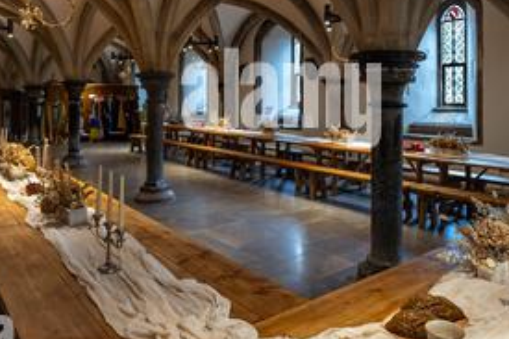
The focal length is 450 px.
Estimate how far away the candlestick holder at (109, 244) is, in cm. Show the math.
Edge pixels: (97, 209), (106, 274)
Real size ≈ 33.0 cm
Size in the image = sqrt((106 - 97)^2 + (274 - 209)^2) = 66 px
Depth = focal length * real size / size in the image = 450 * 33.0 / 66 = 225.0 cm
